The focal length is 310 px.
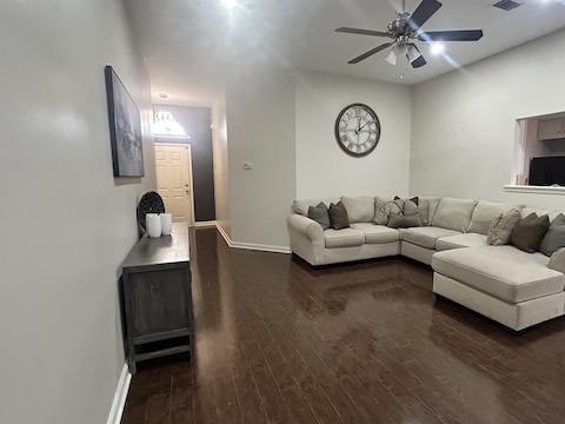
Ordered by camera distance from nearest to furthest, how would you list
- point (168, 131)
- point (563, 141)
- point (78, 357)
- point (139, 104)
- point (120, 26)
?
point (78, 357)
point (120, 26)
point (139, 104)
point (563, 141)
point (168, 131)

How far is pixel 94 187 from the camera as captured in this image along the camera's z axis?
1697mm

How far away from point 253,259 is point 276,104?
2.45 metres

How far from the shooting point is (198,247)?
5741mm

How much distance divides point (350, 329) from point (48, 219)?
7.26ft

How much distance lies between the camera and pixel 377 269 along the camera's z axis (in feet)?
13.6

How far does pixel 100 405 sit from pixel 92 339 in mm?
327

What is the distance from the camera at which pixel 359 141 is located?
5271 mm

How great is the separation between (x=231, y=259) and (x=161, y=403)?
294 cm

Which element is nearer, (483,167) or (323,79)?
(483,167)

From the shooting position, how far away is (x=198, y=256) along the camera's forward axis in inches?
203

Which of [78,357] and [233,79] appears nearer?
[78,357]

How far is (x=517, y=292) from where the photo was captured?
7.38 feet

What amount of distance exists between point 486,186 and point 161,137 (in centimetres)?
661

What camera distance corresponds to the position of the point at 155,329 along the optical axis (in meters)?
2.27

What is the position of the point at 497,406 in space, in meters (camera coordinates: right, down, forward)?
(1.23, 1.11, 1.65)

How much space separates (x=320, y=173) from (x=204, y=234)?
3083mm

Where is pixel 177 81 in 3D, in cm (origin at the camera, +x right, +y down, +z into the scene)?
(-174, -221, 559)

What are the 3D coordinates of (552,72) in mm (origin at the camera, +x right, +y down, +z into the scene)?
(3110, -1607, 3249)

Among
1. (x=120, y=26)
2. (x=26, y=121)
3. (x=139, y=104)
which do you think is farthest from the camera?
(x=139, y=104)

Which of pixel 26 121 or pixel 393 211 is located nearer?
pixel 26 121

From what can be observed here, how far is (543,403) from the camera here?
1636 millimetres

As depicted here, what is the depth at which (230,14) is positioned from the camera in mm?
3169
